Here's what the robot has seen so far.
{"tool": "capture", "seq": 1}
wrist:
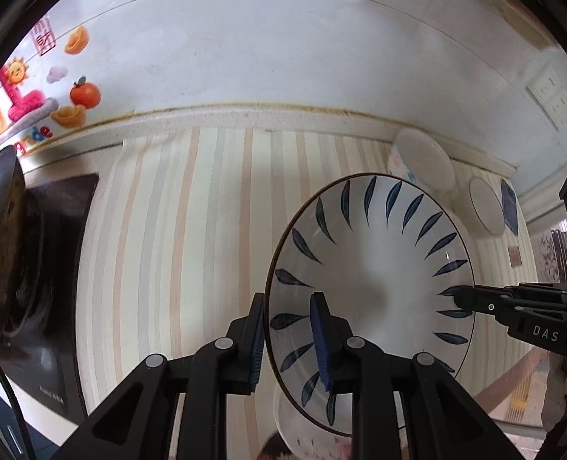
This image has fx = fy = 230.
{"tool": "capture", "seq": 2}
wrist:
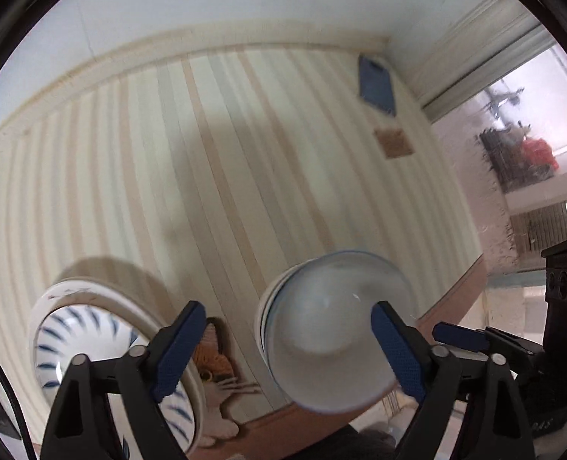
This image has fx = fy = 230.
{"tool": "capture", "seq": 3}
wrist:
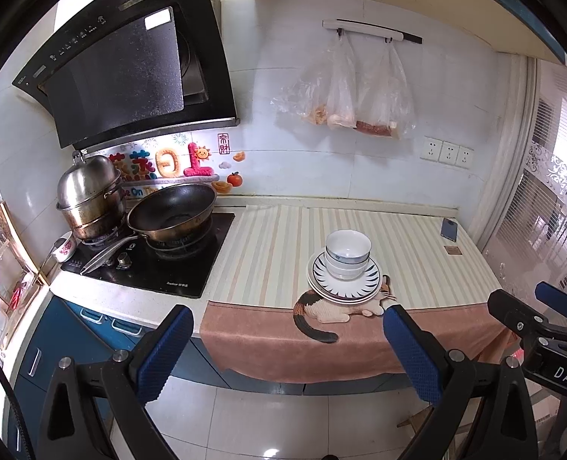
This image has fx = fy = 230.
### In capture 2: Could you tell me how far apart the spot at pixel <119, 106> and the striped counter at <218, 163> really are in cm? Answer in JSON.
{"value_cm": 15.8}

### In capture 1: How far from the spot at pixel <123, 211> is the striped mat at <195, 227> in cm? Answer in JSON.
{"value_cm": 11.0}

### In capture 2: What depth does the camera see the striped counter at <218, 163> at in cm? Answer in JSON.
{"value_cm": 21.8}

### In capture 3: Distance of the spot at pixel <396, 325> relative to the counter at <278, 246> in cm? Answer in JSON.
{"value_cm": 60.5}

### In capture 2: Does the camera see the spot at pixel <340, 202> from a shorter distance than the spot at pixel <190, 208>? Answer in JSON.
{"value": false}

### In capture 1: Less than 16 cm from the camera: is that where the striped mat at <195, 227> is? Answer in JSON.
{"value": false}

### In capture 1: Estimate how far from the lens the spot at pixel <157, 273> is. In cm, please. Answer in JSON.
{"value_cm": 23.2}

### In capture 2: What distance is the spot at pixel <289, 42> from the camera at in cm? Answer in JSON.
{"value_cm": 27.7}

